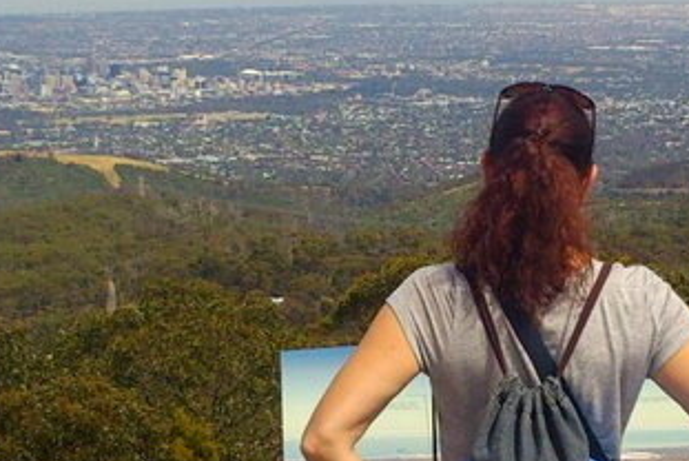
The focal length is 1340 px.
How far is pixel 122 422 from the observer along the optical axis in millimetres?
15021

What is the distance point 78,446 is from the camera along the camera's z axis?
1504cm

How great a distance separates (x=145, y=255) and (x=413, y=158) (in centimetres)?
2201

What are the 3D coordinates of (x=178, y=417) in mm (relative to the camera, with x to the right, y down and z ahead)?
(-1914, 2172, 16086)

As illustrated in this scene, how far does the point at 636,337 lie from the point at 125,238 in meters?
44.6

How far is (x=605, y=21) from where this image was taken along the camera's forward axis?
3030 inches

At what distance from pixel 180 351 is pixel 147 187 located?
141 feet

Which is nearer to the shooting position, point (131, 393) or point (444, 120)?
point (131, 393)

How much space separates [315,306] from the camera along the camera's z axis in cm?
2411

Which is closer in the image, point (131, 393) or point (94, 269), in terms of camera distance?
point (131, 393)

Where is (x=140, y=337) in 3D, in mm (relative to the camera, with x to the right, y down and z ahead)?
(-2855, 1508, 19519)

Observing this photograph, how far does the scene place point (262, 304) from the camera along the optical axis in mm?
21077

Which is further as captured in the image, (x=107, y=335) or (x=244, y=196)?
(x=244, y=196)

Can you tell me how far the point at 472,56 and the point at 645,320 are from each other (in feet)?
238

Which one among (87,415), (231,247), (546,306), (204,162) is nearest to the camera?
(546,306)

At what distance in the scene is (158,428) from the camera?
15.3 meters

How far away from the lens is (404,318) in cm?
158

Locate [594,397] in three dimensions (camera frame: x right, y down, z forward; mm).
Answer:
(293, 197, 1567)

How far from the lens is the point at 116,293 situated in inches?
1403

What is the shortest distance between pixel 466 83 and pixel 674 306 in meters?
68.2

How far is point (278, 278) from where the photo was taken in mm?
29806

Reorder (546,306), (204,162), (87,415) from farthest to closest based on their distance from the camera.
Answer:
1. (204,162)
2. (87,415)
3. (546,306)

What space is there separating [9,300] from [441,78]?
40.7 meters
